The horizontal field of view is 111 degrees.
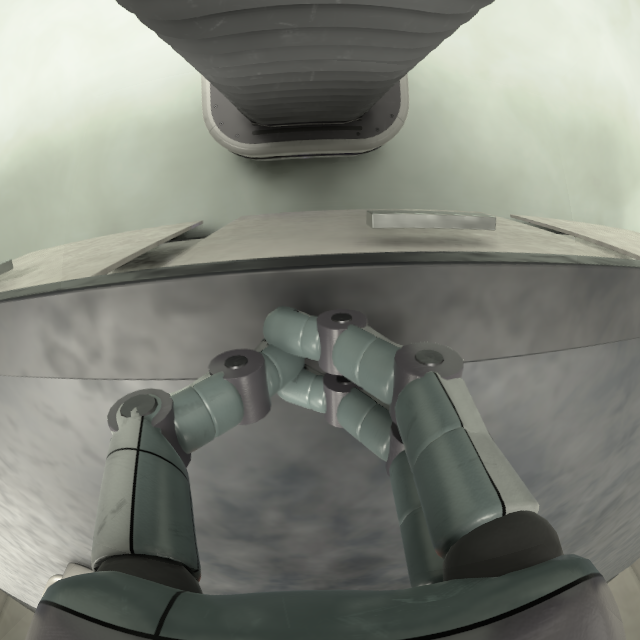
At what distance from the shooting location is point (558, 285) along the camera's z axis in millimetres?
132

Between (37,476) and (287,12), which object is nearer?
(287,12)

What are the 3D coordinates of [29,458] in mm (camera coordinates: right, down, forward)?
(-247, 118, 186)

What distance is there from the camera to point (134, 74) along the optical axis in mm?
728

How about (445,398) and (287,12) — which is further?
(287,12)

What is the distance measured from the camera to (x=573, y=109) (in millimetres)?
799

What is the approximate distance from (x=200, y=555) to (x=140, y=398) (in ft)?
0.847

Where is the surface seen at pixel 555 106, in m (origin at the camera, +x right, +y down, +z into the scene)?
(0.851, -0.772, 0.802)

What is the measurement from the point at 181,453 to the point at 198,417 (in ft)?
0.039

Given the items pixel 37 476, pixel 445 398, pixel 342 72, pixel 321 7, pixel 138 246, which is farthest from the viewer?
pixel 138 246

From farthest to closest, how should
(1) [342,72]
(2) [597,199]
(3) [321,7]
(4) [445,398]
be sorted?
1. (2) [597,199]
2. (1) [342,72]
3. (3) [321,7]
4. (4) [445,398]

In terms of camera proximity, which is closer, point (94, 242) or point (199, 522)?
point (199, 522)

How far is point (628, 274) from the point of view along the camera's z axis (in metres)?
0.131

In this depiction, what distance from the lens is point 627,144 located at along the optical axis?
833mm

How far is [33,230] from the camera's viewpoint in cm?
89.8

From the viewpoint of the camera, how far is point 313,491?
195 millimetres

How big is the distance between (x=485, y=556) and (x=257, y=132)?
76.3cm

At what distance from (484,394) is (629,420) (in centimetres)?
20.4

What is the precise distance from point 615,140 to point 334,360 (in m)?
1.616

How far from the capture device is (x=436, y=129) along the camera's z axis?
0.860 meters

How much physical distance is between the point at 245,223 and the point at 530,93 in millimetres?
1066

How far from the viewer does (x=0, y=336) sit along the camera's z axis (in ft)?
0.423

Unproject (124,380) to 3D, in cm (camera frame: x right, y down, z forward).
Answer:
(-10.6, 3.3, 15.5)
